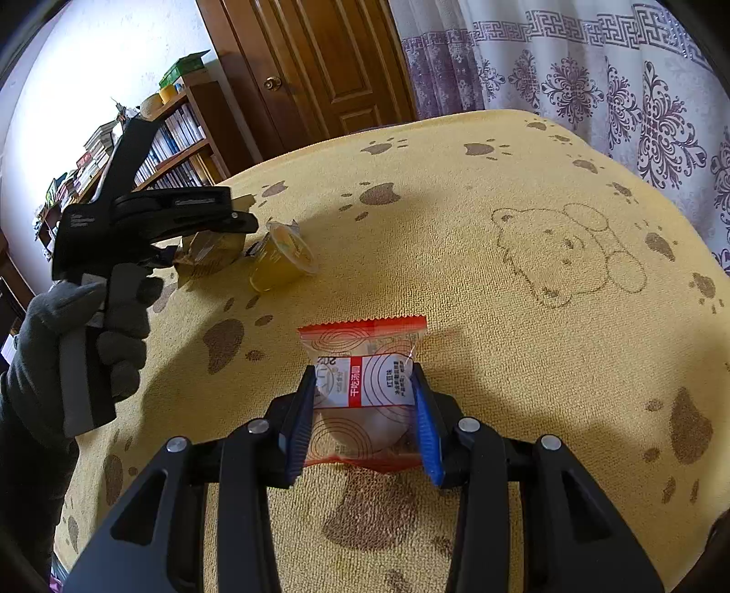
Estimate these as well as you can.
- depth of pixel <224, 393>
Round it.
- Approximately 6 inches.
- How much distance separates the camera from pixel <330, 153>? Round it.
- Approximately 15 inches.
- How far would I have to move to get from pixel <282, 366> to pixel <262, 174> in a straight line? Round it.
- Approximately 15 inches.
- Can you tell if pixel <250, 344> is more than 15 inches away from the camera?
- No.
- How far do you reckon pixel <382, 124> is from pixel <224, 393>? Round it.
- Approximately 50 inches.
